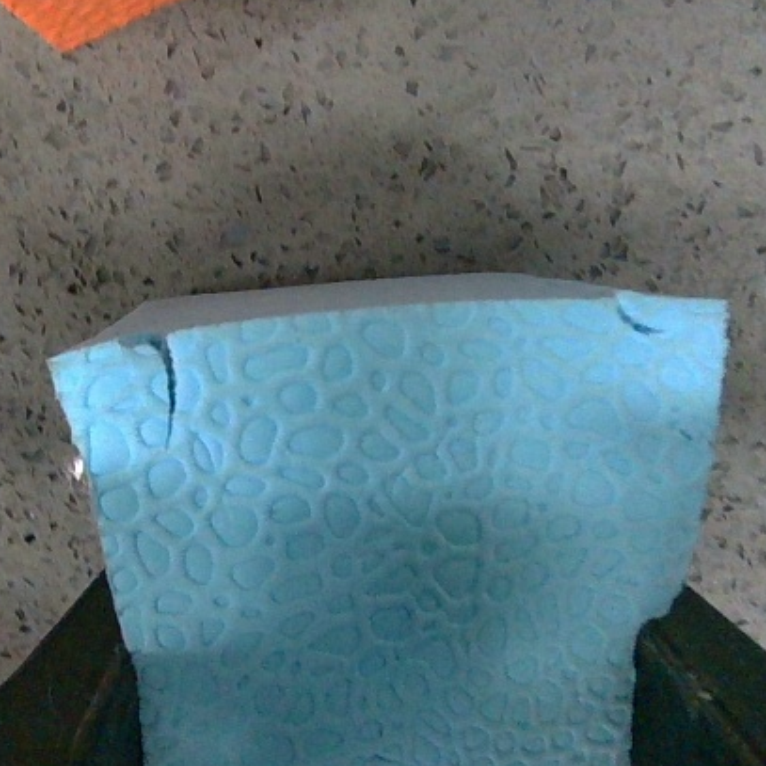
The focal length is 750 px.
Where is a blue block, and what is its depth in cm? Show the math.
Pixel: (399, 509)
Edges: (104, 547), (691, 547)
Apparent span = 691 - 104 = 587 px
Actual span: about 5.5 cm
Distance from the camera = focal length * actual span / apparent span = 750 * 5.5 / 587 = 7.0 cm
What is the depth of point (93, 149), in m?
0.122
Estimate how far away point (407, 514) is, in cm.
6.7
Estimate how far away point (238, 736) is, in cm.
7.0
